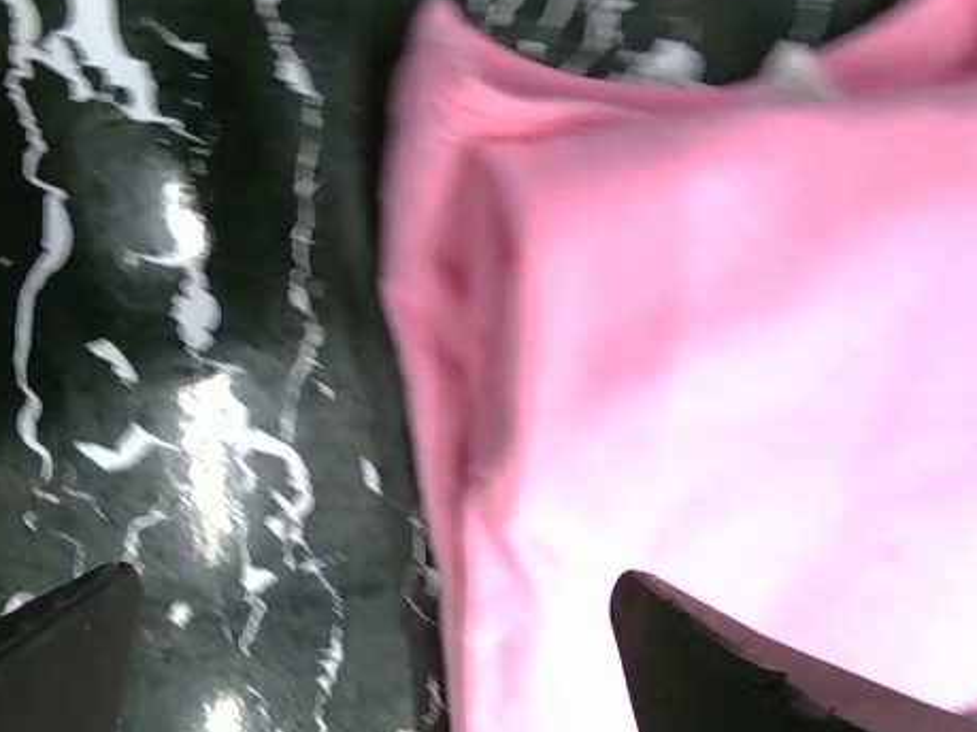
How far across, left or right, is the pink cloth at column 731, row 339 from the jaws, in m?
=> 0.077 to the right
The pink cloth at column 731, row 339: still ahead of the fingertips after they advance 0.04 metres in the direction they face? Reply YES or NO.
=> YES.
